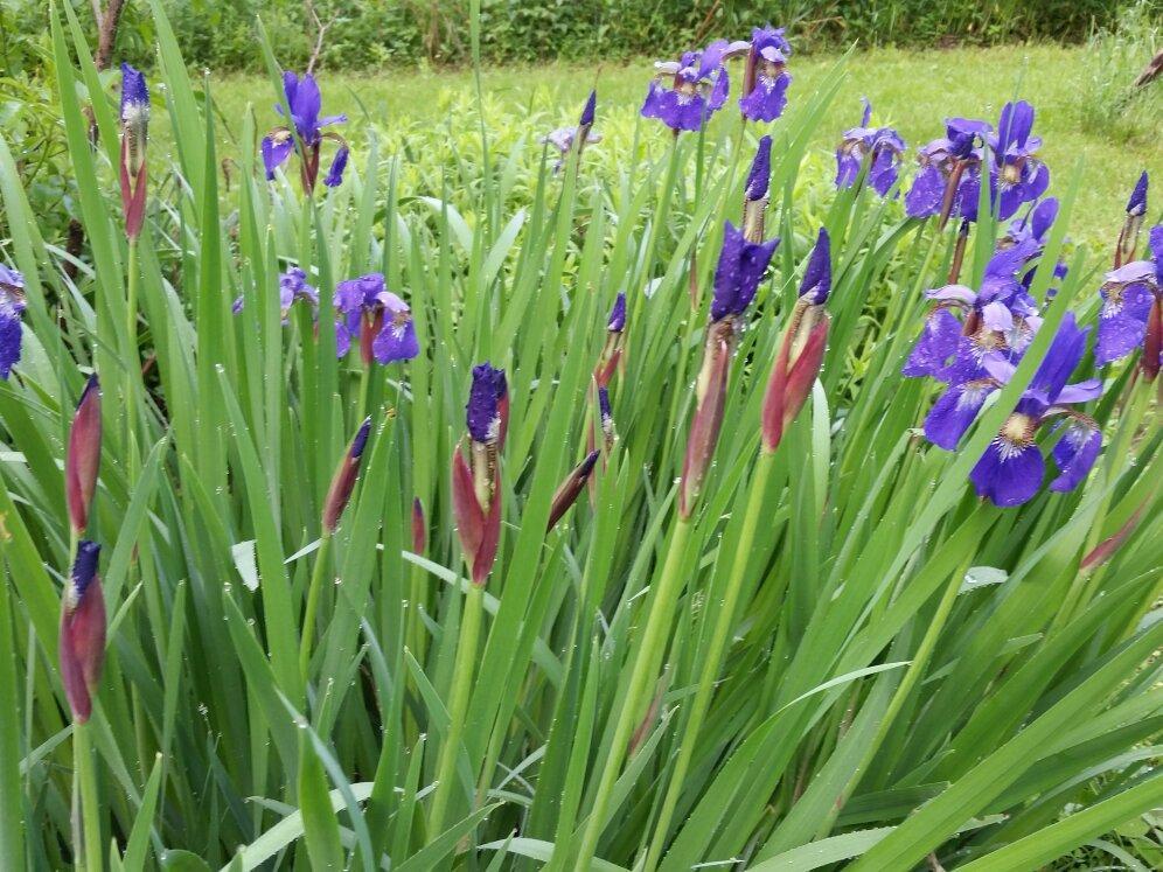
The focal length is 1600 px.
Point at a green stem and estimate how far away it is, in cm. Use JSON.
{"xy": [457, 706], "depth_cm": 52.6}
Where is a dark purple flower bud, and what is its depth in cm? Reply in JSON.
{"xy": [134, 147], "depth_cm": 66.9}
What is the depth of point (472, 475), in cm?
50.2
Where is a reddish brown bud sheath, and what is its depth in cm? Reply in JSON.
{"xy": [704, 424], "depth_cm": 49.5}
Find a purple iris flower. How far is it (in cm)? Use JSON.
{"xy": [1039, 407], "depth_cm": 58.5}
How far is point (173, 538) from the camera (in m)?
0.672
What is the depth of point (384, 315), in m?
0.738
